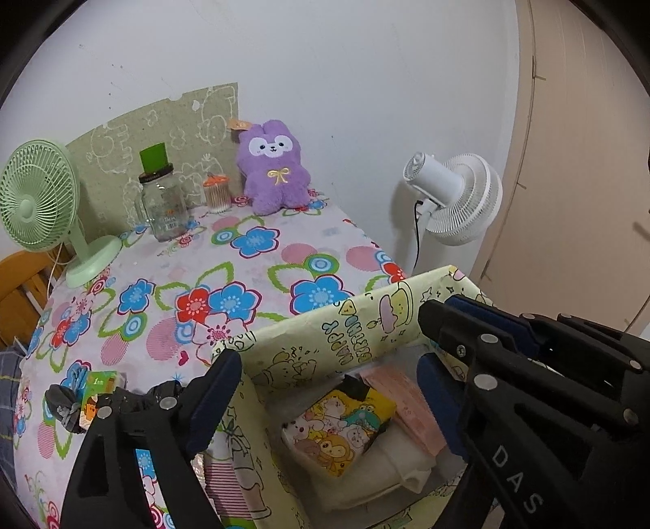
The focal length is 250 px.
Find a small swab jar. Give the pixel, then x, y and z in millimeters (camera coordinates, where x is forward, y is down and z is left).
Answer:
[217,193], at (462, -191, 231)

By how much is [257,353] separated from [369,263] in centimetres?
24.4

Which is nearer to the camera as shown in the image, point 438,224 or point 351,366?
point 351,366

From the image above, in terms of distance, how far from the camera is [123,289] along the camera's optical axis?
0.313m

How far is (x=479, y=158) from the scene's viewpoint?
0.531m

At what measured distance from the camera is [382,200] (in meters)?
0.751

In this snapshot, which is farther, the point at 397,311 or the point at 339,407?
the point at 397,311

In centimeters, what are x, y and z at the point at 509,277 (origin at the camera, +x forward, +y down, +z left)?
(96.6, -3.5, -86.4)

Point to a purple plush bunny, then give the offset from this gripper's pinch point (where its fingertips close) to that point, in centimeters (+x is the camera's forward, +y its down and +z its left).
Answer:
(274,168), offset (30.9, -25.8, 10.3)

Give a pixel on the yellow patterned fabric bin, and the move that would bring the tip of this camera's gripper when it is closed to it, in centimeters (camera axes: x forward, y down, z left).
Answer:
(366,329), offset (5.1, -0.2, -2.8)

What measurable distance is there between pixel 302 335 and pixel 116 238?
1.812 feet

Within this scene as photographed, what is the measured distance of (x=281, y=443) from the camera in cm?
14.1

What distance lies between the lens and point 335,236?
409mm

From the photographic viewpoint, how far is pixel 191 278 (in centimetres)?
33.1

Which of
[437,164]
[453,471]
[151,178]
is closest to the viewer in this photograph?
[453,471]

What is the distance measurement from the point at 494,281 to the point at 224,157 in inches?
49.57

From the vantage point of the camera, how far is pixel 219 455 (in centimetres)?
16.2

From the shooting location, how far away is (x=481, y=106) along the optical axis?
2.029 feet

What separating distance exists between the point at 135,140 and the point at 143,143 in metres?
0.025

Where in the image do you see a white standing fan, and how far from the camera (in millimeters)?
[454,200], 587 millimeters

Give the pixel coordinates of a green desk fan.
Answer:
(44, 203)

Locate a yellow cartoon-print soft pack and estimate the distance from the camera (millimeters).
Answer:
(339,431), 137 millimeters

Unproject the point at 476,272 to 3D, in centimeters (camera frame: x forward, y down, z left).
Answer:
(116.9, -6.7, -79.2)
